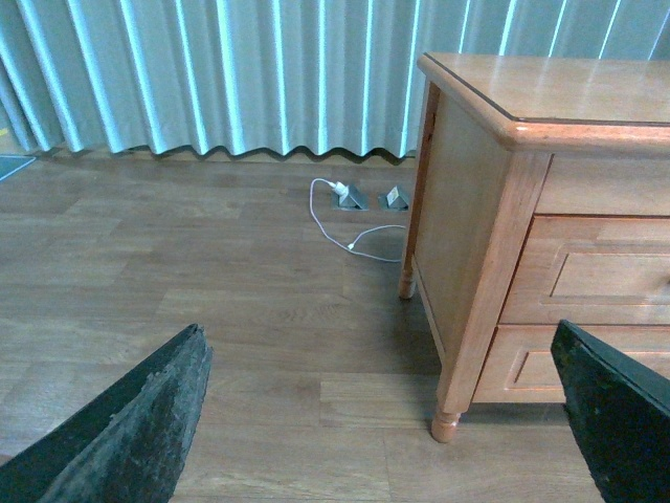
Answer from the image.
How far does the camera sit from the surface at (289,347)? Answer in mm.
844 millimetres
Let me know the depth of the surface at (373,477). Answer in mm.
621 millimetres
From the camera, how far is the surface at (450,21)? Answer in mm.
1425 millimetres
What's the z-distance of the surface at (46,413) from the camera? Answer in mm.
703 millimetres
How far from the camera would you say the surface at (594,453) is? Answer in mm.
85 millimetres
